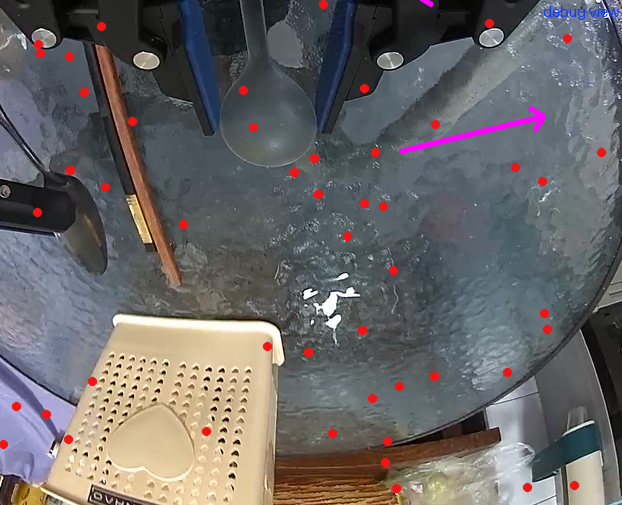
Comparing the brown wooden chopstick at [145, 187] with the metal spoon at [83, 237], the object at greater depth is the brown wooden chopstick.
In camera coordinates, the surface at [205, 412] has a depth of 19 cm.
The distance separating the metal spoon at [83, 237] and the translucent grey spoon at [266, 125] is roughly 10 cm.
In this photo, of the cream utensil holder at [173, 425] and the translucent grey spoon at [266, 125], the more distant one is the cream utensil holder.
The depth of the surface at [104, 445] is 16 cm.
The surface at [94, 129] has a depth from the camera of 14 cm.
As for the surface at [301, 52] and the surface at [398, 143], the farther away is the surface at [398, 143].
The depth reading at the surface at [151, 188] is 16 cm.
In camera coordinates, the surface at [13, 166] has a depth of 15 cm.
